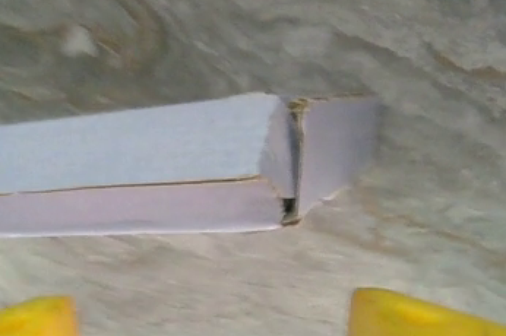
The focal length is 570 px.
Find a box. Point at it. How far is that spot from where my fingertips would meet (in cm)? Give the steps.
Where the fingertips would meet: pixel (213, 320), depth ≈ 9.3 cm
Box: pixel (31, 170), depth ≈ 15.9 cm
Forward = object depth - fingertip depth = 15.9 - 9.3 = 6.6 cm
Right of the fingertips ≈ -5.0 cm
Down from the fingertips ≈ -1.7 cm
Straight-line distance = √(forward² + right² + down²) = √(6.6² + (-5.0)² + (-1.7)²) = 8.5 cm
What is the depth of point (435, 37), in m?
0.252
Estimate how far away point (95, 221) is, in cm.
15.6
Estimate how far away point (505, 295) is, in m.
0.239
